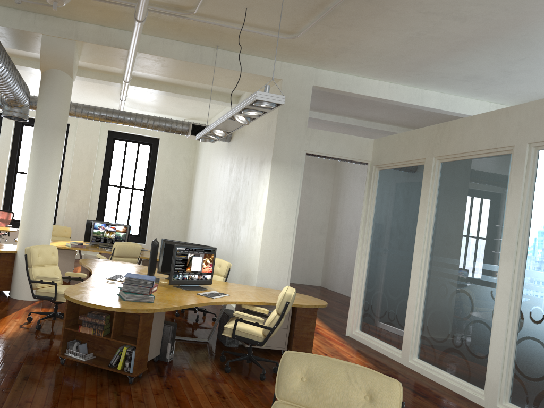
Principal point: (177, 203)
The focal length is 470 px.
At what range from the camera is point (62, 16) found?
7.23 meters

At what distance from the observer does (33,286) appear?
19.7 feet

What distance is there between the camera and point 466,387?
5.52 m

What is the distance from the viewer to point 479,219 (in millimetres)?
5745

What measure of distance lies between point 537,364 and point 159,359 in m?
3.90

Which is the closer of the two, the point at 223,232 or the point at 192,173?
the point at 223,232

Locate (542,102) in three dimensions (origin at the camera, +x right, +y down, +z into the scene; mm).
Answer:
(3893, -1087, 5035)

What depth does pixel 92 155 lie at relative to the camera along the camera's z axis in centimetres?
1393

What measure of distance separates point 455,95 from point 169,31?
5.24 meters

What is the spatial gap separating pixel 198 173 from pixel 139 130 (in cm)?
233

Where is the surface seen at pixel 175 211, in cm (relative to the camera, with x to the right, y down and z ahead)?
(-9, 24, 1457)

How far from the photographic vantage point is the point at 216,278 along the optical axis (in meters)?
7.87

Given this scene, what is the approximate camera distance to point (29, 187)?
24.7 feet

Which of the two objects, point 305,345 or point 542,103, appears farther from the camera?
point 305,345

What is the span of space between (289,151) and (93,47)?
3.63 m

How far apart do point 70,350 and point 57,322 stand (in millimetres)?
1665

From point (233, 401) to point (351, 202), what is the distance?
11.0 meters

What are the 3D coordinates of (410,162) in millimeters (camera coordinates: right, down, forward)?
(3511, -622, 7114)

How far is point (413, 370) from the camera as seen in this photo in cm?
640

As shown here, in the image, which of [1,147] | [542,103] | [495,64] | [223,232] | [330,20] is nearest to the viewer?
[542,103]

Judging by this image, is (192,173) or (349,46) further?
(192,173)

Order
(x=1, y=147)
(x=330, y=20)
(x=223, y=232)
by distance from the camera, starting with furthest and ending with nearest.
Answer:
(x=1, y=147)
(x=223, y=232)
(x=330, y=20)

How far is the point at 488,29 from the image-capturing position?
581cm
